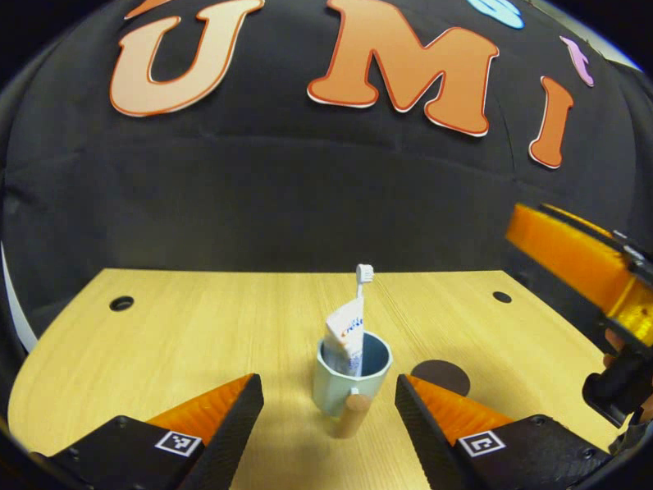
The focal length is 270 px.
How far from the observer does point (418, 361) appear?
0.348 metres

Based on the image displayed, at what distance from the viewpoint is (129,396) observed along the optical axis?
0.215 metres

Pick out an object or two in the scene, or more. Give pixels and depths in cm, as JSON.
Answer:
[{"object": "wooden handle", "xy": [352, 413], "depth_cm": 18.3}]

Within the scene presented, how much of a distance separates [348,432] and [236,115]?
21.66 inches

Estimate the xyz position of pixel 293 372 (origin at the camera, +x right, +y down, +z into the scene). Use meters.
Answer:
(-0.047, 0.198, 0.321)

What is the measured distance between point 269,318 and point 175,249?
280 millimetres

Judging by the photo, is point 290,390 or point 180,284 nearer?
point 290,390

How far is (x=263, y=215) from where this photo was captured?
50.6 cm

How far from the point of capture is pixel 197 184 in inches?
17.66

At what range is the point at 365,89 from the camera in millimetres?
399

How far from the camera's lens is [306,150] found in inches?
17.79

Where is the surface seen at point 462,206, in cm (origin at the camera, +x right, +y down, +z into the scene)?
(31.4, -10.7, 54.9)

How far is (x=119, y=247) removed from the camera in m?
0.478

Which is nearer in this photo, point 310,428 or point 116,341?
point 310,428

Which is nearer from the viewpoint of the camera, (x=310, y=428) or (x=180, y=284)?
(x=310, y=428)

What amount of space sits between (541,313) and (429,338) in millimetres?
371

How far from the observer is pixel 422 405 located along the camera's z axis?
0.098 m

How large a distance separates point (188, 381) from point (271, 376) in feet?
0.386
